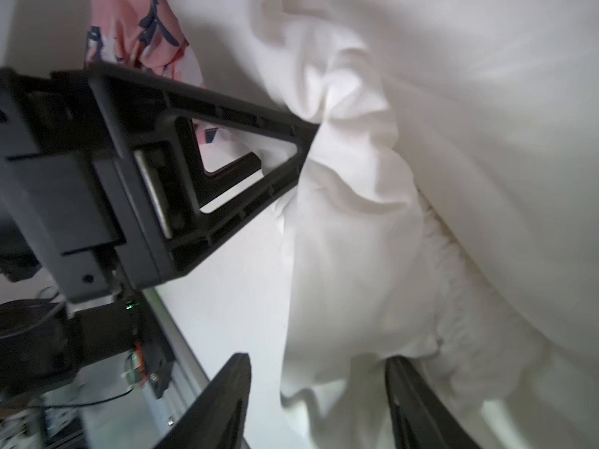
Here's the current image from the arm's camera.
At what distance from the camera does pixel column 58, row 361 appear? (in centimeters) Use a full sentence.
Relative to the camera, pixel column 58, row 361 sits at a depth of 28.2 centimeters.
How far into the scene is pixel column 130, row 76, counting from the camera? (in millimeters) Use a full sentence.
The range from the camera to pixel column 130, row 76 is 77 millimeters.
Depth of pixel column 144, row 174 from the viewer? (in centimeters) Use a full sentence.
Pixel column 144, row 174 appears at a camera distance of 8.0 centimeters.
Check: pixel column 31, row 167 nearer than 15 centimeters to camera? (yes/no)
Yes.
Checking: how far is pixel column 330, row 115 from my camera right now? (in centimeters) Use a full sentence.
Relative to the camera, pixel column 330, row 115 sits at a depth of 8.4 centimeters.
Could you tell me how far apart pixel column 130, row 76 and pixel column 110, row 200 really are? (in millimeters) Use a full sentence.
Measured in 3D, the distance from pixel column 130, row 76 to pixel column 110, row 200 is 34 millimeters.
